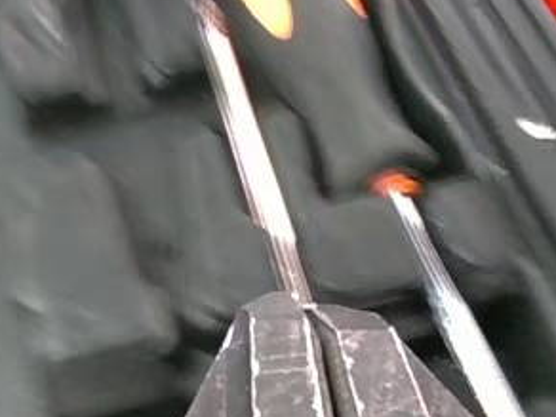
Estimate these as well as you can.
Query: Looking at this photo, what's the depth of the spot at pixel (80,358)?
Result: about 11.6 cm
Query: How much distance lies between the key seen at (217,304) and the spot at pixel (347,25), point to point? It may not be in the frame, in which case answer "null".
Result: null
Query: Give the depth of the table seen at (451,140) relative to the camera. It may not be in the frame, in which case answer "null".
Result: null
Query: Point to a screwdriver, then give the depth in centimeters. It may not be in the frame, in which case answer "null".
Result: (244,132), 14.3 cm
